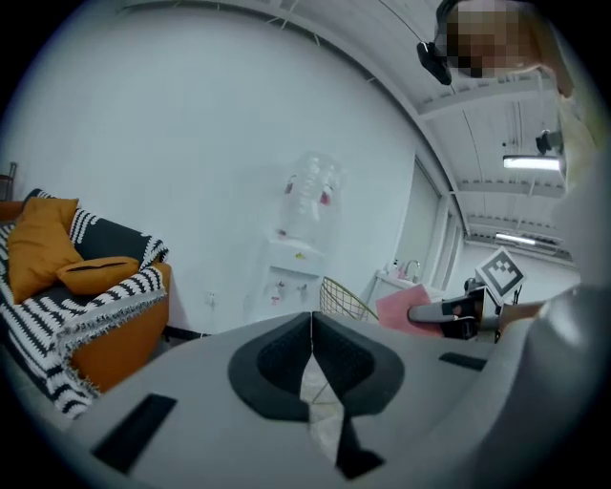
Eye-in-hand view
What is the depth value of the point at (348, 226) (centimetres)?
Roughly 106.5 centimetres.
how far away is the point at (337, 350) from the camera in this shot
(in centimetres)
Roughly 7.5 centimetres.
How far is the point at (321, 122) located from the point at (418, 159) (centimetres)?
Roughly 164.3 centimetres.
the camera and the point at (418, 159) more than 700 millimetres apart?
Yep.
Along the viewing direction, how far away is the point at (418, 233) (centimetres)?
Roughly 180.1 centimetres.
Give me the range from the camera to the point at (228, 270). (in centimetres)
Roughly 75.3 centimetres.
